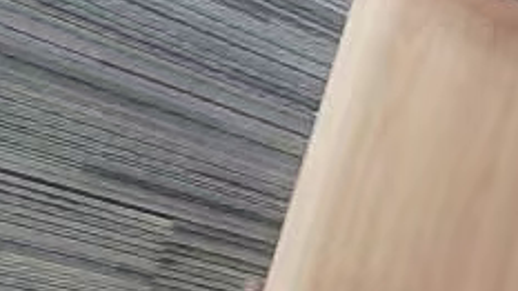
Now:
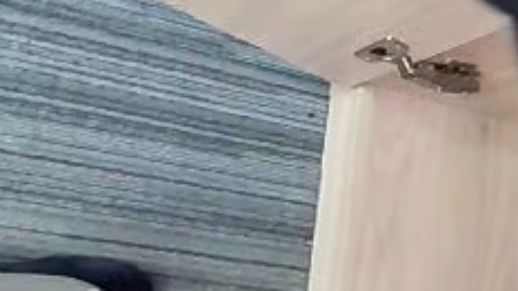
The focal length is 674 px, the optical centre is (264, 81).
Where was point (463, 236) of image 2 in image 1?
[457, 132]
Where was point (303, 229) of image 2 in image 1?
[311, 101]
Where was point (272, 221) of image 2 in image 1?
[285, 87]
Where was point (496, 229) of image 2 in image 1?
[486, 132]
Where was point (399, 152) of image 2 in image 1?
[416, 44]
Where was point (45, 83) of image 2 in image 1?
out of view
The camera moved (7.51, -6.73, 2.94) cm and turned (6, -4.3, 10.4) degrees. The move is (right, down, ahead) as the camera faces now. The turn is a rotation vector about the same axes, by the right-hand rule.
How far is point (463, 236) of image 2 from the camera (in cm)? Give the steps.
Match in image 1: (457, 132)
Lens distortion: small
Without the rotation = (457, 132) rotated by (-6, 4.3, -10.4) degrees = (528, 164)
Disparity in y = 164 − 236 = -72 px
Pixels from centre = 164 − 81 = 83 px
Depth = (focal length × move down − pixels from centre × move ahead) ÷ disparity = (674 × (-6.73) − 83 × 2.94) ÷ (-72) = (-4536.02 − 244.02) ÷ (-72) = -4780.04 ÷ (-72) = 66.4 cm
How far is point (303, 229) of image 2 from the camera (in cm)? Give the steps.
Match in image 1: (311, 101)
Lens distortion: small
Without the rotation = (311, 101) rotated by (-6, 4.3, -10.4) degrees = (372, 159)
Disparity in y = 159 − 229 = -70 px
Pixels from centre = 159 − 81 = 78 px
Depth = (focal length × move down − pixels from centre × move ahead) ÷ disparity = (674 × (-6.73) − 78 × 2.94) ÷ (-70) = (-4536.02 − 229.32) ÷ (-70) = -4765.34 ÷ (-70) = 68.1 cm
